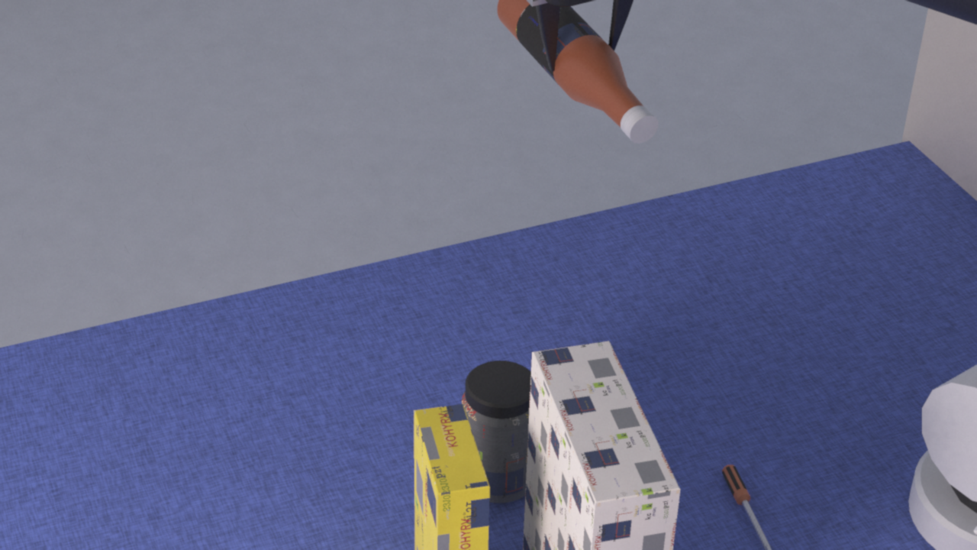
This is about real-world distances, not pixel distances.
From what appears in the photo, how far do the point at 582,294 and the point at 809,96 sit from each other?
2070mm

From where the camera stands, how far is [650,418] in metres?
1.452

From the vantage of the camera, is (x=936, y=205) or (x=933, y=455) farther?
(x=936, y=205)

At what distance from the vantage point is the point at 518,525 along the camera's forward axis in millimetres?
1345

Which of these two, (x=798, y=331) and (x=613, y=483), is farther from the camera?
(x=798, y=331)

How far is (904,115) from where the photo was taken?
11.423 ft

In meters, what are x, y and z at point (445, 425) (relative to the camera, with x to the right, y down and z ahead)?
(-0.031, 0.108, 1.208)

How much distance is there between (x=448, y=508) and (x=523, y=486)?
0.201 metres

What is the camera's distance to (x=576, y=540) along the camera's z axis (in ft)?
3.746

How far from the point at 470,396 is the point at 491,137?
2.107 metres

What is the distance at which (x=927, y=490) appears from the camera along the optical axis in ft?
4.387

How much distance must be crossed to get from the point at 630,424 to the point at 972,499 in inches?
12.72

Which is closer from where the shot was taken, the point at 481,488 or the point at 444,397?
the point at 481,488

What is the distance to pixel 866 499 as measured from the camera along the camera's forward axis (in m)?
1.378

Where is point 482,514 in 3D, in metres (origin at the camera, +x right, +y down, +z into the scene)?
(-0.005, 0.167, 1.174)

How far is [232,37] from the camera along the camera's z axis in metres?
3.684

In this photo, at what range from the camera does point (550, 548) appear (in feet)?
4.012

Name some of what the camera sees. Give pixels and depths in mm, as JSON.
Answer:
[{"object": "bottle", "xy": [582, 66], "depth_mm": 1558}]
